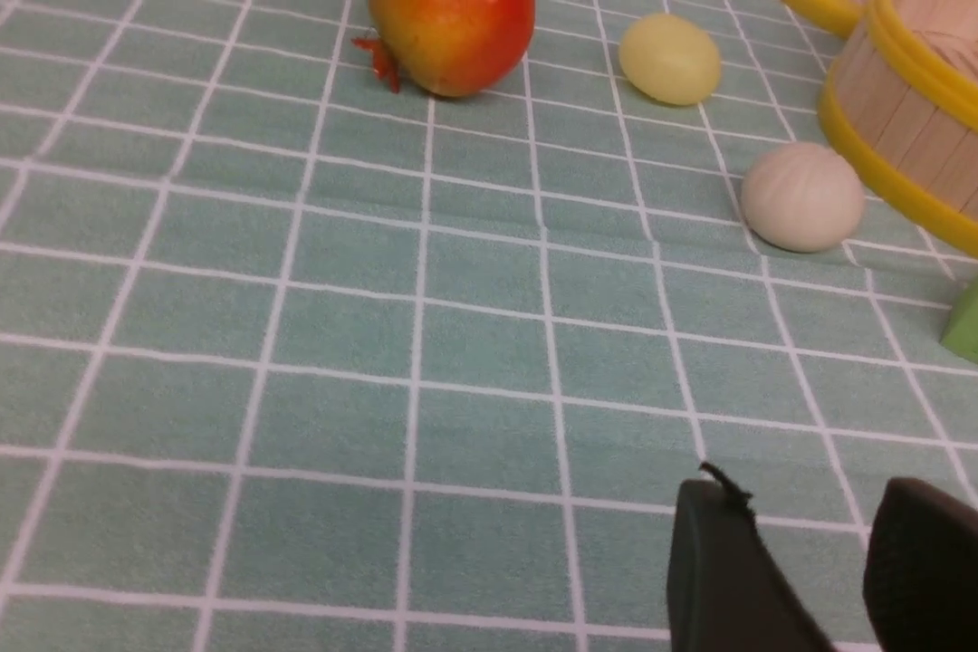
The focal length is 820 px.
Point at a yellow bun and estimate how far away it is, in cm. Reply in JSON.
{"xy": [670, 57], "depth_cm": 42.8}
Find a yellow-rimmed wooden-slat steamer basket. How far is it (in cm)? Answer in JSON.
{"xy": [940, 105], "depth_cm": 38.8}
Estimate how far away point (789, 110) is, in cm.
47.4
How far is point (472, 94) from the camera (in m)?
0.41
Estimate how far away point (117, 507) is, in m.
0.22
